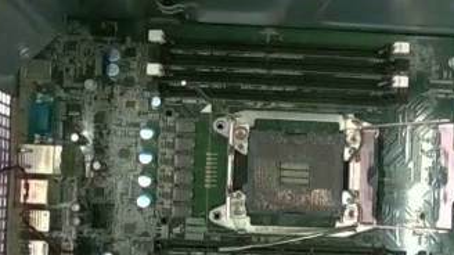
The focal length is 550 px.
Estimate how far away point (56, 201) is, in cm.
32.7
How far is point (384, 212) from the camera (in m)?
0.343
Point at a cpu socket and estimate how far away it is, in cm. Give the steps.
Pixel: (301, 172)
Edge pixels: (227, 171), (374, 175)
Apparent size = sqrt((374 - 227)^2 + (175 - 171)^2) = 147 px
True size: about 9.0 cm
Depth = focal length * true size / apparent size = 550 * 9.0 / 147 = 33.7 cm
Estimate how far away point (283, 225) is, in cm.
34.0
